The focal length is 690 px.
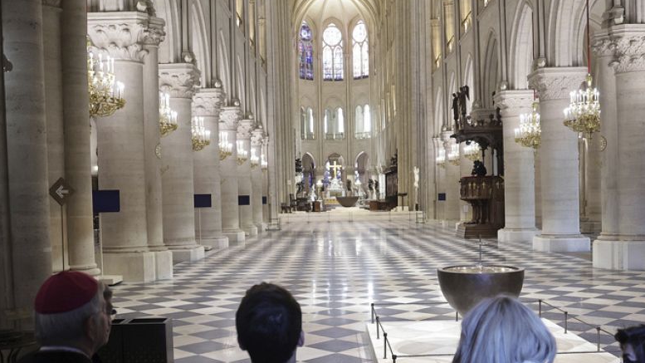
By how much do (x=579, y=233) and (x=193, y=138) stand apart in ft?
34.9

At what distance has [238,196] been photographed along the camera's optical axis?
25.9 metres

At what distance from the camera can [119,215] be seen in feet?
42.8

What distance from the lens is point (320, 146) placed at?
75.7m

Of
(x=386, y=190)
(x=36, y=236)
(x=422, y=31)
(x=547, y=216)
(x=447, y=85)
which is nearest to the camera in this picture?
(x=36, y=236)

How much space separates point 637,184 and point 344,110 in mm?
63227

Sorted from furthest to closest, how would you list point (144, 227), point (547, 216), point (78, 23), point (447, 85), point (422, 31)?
point (422, 31) → point (447, 85) → point (547, 216) → point (144, 227) → point (78, 23)

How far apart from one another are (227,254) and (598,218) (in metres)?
13.9

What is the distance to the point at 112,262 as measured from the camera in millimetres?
13144

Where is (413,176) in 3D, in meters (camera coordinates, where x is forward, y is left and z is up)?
(43.20, -5.74, 0.30)

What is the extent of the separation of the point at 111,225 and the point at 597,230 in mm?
17600

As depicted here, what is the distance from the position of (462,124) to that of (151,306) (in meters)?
15.8

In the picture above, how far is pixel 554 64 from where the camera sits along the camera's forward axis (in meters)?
18.0

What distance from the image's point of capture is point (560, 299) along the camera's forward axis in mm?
9918

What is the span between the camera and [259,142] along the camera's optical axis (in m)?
32.7

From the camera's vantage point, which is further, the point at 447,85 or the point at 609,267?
the point at 447,85

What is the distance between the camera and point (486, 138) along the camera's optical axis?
2372 cm

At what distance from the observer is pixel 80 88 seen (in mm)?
9523

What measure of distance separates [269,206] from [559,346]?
2943 centimetres

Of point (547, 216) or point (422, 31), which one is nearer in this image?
point (547, 216)

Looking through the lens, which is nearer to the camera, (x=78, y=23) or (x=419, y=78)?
(x=78, y=23)

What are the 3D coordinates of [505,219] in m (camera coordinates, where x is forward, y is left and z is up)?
(22.34, -5.96, -1.25)

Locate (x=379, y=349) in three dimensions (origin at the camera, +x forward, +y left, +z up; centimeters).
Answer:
(679, -57, -168)
